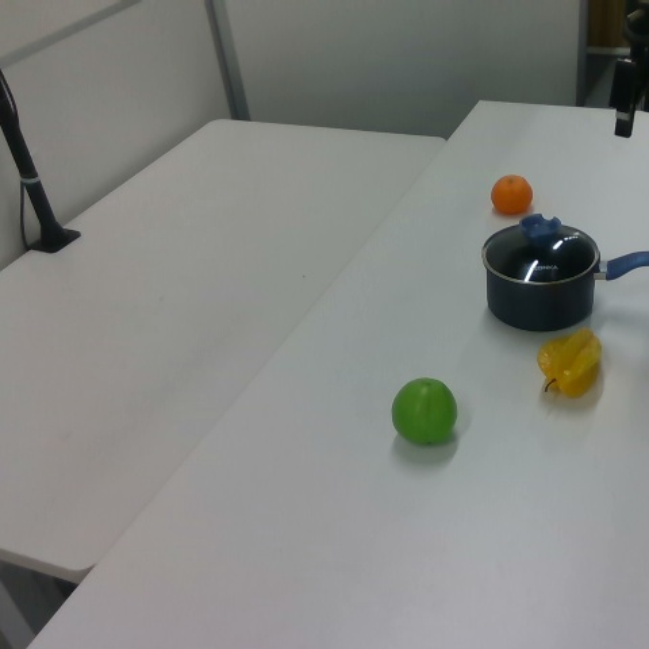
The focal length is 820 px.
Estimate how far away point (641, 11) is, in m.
0.988
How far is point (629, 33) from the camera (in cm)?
101.0
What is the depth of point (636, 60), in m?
1.015
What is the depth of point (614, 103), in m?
1.026
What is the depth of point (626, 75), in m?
1.002
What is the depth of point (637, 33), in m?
1.001
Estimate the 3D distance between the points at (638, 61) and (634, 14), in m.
0.056
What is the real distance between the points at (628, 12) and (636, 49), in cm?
4.4
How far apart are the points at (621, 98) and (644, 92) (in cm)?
2.9
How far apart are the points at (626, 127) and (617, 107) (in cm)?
3.9
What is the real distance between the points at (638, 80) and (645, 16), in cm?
8.0
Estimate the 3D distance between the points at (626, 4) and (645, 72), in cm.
8.4
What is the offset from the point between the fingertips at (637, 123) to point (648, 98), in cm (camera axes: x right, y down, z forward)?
1.9, -3.9, 1.9
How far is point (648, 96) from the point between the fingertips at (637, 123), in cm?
4.9
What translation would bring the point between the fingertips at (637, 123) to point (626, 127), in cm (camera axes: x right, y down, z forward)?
-2.6, 1.7, -4.8
